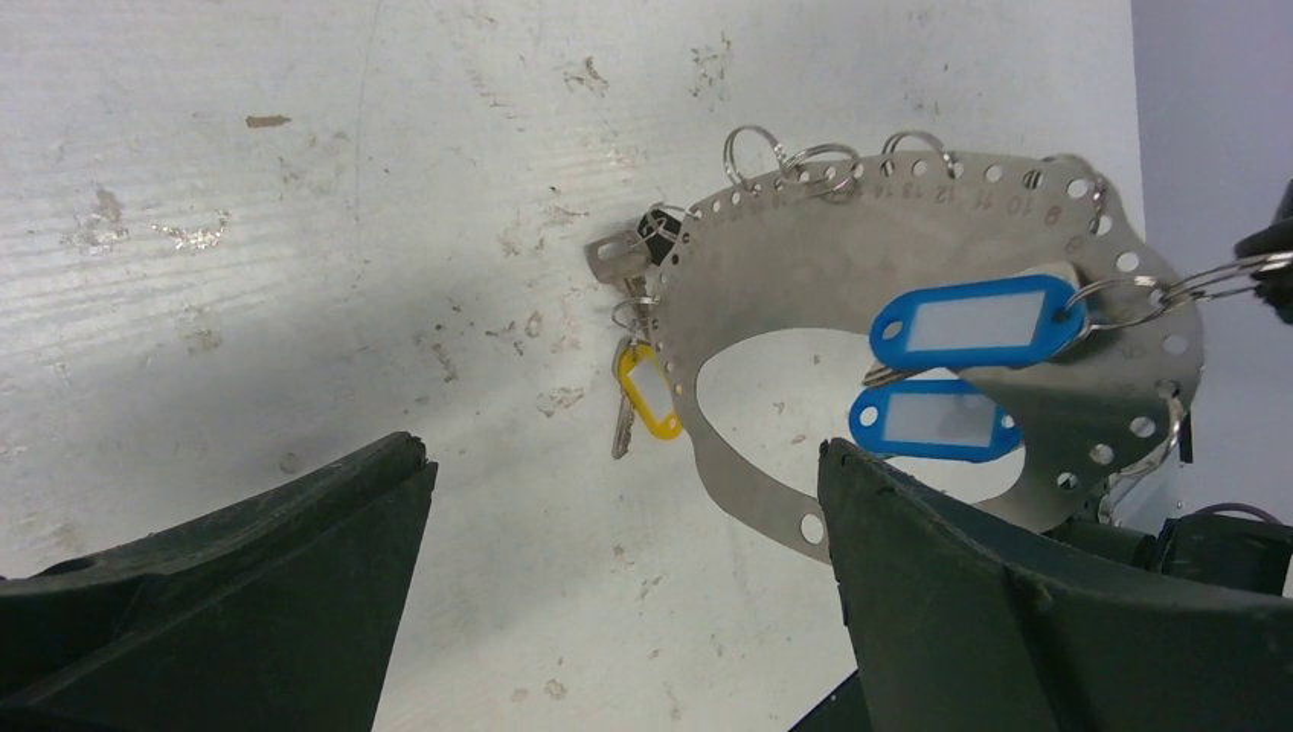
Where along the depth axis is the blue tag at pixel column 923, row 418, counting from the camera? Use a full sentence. The blue tag at pixel column 923, row 418 has a depth from the camera of 16.5 centimeters.
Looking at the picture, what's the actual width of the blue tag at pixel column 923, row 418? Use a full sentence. To grasp the blue tag at pixel column 923, row 418, the gripper must open about 2.0 centimeters.
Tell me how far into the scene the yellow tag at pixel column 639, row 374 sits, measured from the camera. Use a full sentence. Relative to the camera, the yellow tag at pixel column 639, row 374 sits at a depth of 29.4 centimeters.
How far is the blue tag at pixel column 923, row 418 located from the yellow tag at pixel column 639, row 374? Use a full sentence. From the blue tag at pixel column 923, row 418 to the yellow tag at pixel column 639, row 374 it is 14.8 centimeters.
